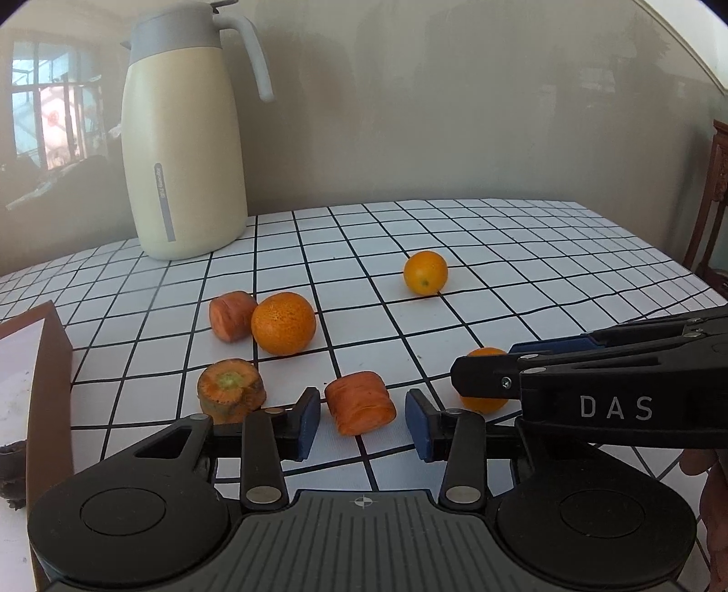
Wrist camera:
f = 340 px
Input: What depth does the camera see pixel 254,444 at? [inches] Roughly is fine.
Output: 3
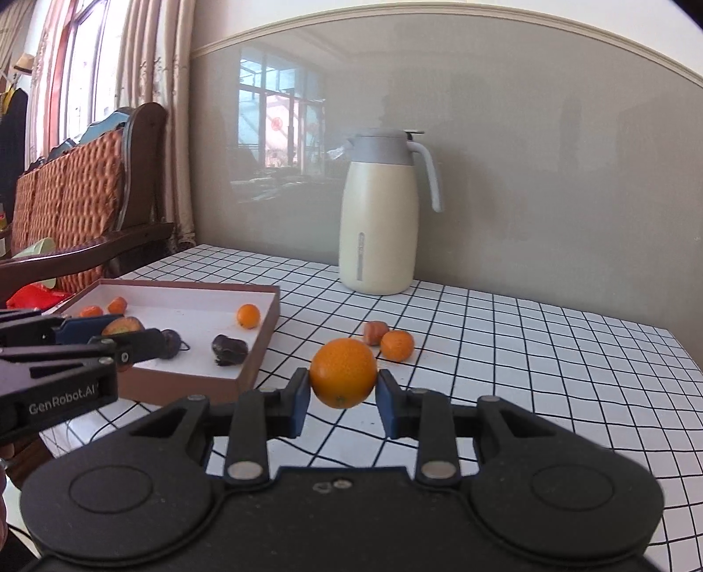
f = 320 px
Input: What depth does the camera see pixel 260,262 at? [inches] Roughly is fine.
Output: 27
